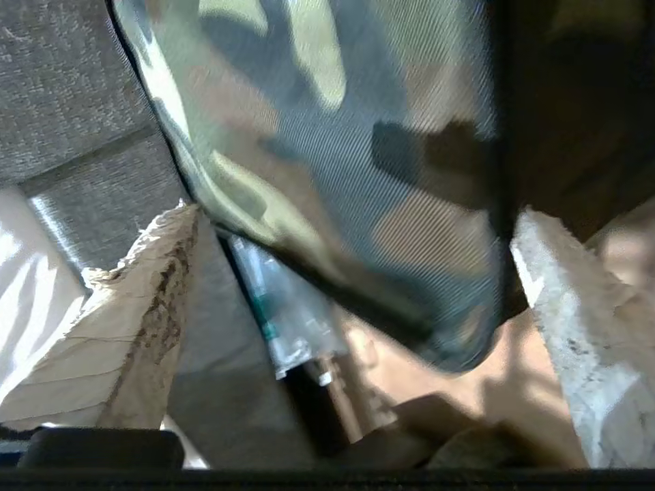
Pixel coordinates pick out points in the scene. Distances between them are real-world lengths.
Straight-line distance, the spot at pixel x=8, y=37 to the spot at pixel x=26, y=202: 8.3 inches.
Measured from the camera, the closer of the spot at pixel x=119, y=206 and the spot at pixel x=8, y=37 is the spot at pixel x=8, y=37.
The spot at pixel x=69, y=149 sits 22.8 inches from the camera.
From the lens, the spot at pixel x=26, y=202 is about 23.7 inches away.
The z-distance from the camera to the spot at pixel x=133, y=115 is 24.1 inches.
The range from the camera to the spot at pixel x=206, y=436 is 32.0 inches.
